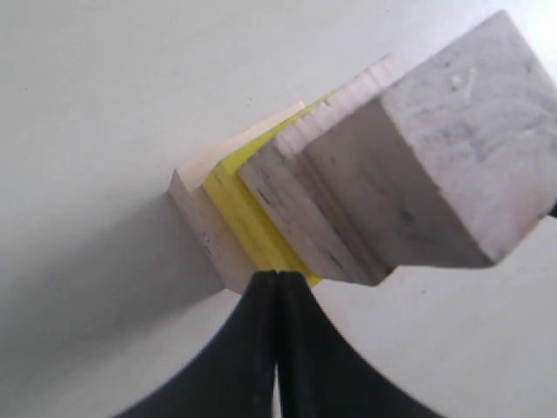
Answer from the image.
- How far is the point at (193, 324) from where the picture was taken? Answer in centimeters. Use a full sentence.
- The point at (193, 324) is at a depth of 27.9 centimeters.
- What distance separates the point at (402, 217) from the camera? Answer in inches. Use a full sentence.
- The camera is separated from the point at (402, 217) by 3.7 inches.
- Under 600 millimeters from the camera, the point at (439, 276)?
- yes
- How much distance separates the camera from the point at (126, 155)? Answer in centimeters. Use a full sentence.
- The distance between the lens and the point at (126, 155) is 28.0 centimeters.
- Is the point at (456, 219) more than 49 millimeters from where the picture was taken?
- yes
